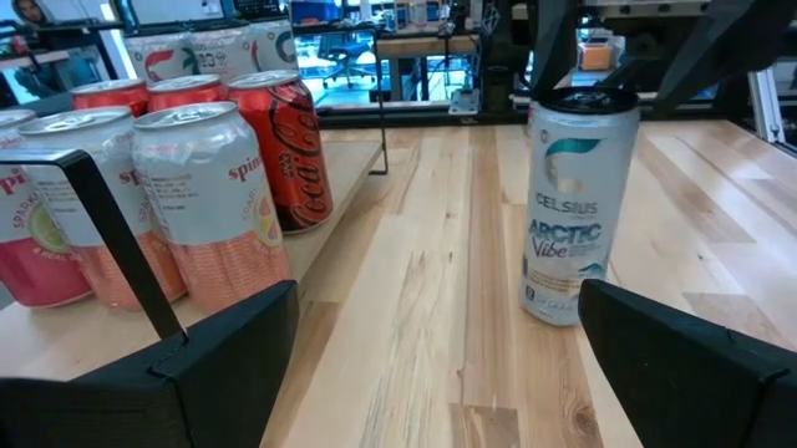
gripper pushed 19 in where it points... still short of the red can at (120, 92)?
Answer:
No
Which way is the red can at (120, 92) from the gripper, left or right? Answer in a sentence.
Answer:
To bring the tool in line with the red can at (120, 92), nudge it left.
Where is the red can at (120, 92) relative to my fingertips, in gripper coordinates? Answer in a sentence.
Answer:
In the end effector's own frame, reaching the red can at (120, 92) takes a move of 8.8 in to the left, 2.0 in up and 8.7 in forward.
